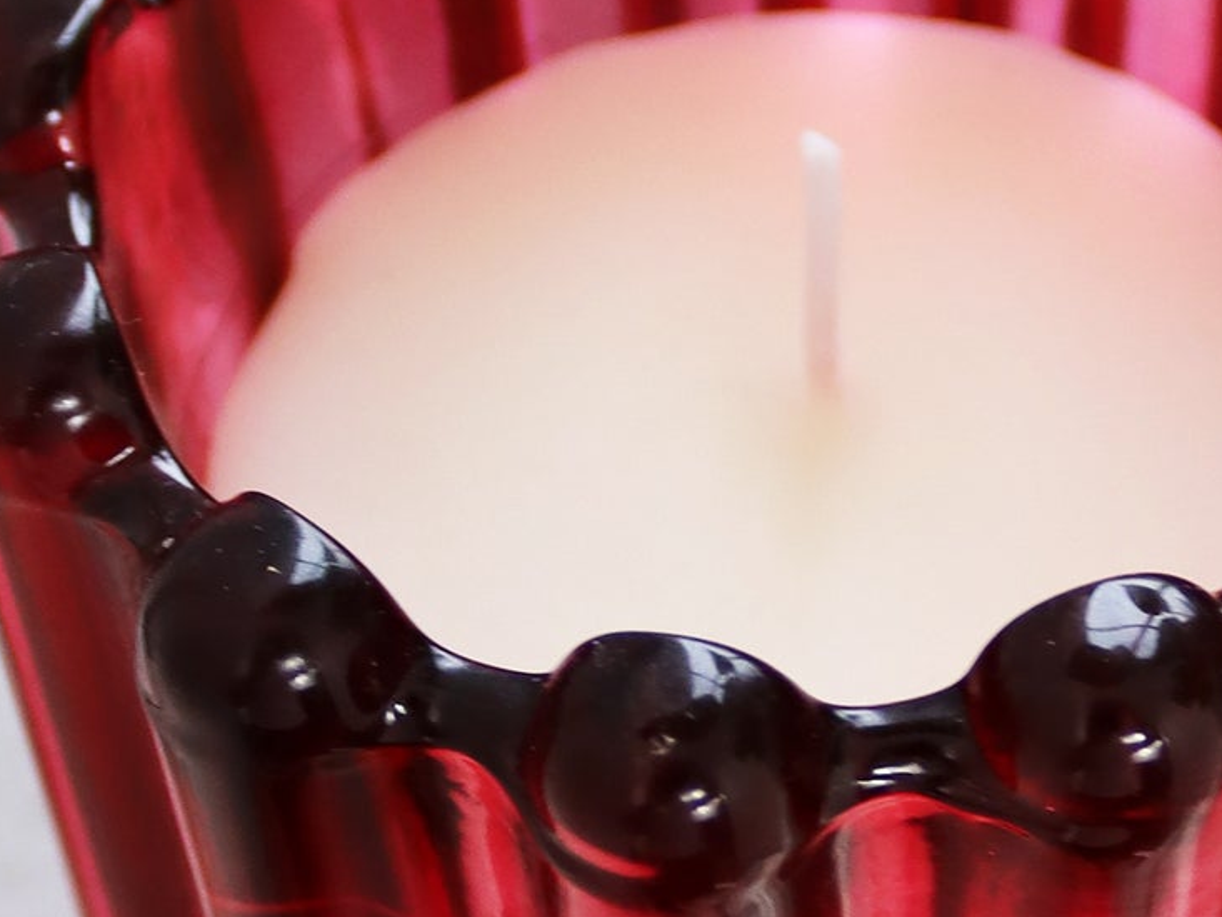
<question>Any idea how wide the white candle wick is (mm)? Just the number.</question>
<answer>2</answer>
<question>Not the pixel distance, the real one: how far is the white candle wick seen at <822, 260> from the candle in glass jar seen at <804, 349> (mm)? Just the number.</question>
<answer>11</answer>
